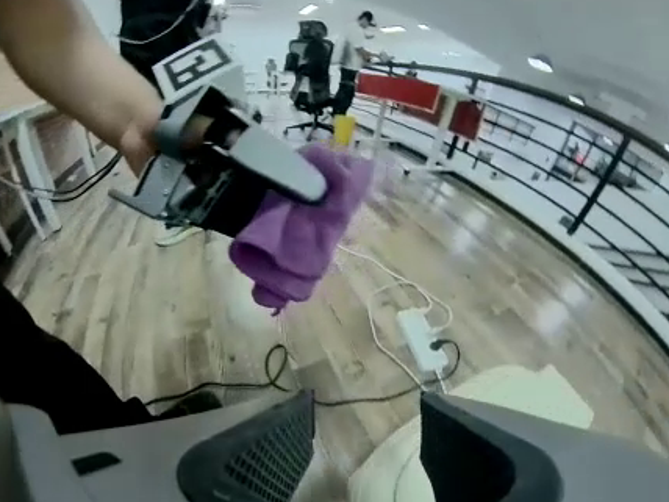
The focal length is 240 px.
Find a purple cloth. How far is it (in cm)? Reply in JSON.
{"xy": [286, 251], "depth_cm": 16.8}
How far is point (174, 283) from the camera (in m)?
0.744
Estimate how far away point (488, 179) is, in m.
2.067
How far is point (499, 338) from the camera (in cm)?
80.4
